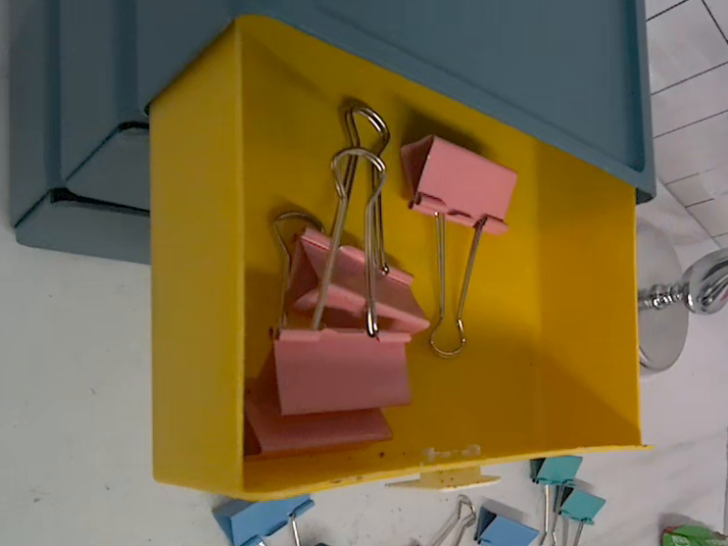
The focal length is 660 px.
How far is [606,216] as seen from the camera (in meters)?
0.297

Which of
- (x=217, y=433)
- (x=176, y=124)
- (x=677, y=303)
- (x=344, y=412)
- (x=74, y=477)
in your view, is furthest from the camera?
(x=677, y=303)

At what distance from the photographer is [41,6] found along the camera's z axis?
31.6 cm

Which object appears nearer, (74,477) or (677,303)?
(74,477)

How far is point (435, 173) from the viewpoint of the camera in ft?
0.911

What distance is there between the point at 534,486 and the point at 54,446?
0.348 m

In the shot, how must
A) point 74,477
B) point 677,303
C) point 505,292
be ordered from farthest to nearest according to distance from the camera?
point 677,303 > point 74,477 > point 505,292

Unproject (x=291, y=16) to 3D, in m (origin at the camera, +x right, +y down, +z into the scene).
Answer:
(-0.014, -0.056, 0.182)

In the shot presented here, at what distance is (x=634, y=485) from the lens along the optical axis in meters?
0.617

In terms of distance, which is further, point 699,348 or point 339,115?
point 699,348

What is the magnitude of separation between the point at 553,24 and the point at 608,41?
0.041m

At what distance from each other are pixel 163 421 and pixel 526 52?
6.51 inches

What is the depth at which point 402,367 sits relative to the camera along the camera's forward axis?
0.245m

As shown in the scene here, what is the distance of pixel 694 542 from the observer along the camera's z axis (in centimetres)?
62.9

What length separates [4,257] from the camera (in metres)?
0.349

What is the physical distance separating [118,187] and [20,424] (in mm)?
124

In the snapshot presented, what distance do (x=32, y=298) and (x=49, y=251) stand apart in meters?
0.023

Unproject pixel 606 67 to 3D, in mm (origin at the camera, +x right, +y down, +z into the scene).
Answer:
(103, -80, 277)

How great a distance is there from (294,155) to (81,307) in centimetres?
16.3

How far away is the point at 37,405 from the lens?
1.121 ft

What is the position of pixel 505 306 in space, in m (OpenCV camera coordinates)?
(0.069, 0.015, 0.313)

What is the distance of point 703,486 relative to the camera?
2.308 feet

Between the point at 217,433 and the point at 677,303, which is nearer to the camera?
the point at 217,433
